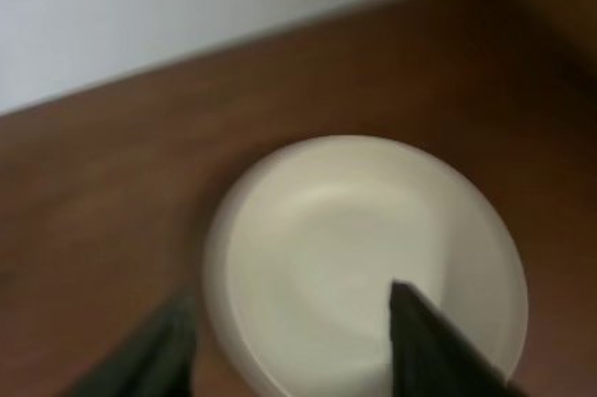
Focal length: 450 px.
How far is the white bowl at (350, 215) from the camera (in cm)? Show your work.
Real size ~ 24.7 cm
Opposite edges: (205, 266), (520, 266)
Apparent size = 520 - 205 = 315 px
Distance = focal length * real size / apparent size = 450 * 24.7 / 315 = 35.3 cm
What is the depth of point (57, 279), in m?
0.33
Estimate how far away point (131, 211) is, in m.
0.37
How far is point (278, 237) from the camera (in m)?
0.36
